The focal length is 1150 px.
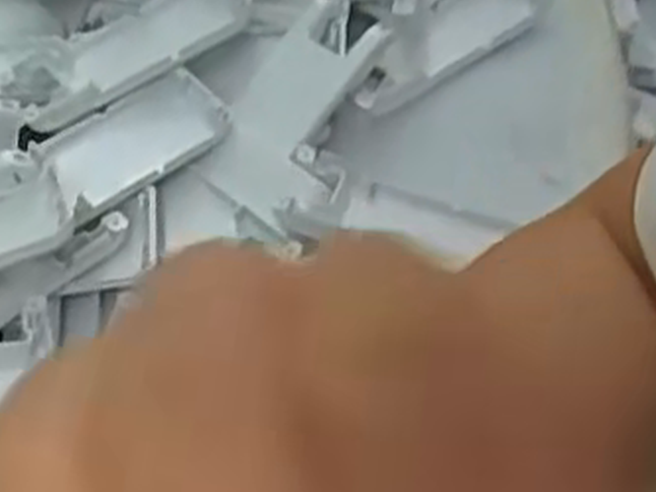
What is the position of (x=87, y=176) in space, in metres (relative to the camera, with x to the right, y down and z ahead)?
(-0.093, -0.027, 0.442)

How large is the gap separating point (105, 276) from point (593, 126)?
8.62 inches

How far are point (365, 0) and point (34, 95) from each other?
0.516 ft

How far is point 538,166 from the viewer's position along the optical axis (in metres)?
0.491

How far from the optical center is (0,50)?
19.37 inches

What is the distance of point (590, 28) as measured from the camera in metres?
0.532

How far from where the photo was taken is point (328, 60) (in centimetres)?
49.5

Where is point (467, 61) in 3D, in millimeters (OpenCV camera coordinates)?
(60, -80, 523)

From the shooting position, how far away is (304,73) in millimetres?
492

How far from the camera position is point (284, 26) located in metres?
0.514

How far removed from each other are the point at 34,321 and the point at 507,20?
25.4 cm

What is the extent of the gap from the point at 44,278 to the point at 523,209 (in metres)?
0.193

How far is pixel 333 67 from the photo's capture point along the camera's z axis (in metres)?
0.493

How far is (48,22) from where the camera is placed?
514mm

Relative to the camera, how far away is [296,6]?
0.521 metres

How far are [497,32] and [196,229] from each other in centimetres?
17.1

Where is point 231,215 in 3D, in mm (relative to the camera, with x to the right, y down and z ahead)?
(-39, -12, 455)

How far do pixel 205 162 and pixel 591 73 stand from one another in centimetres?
17.5
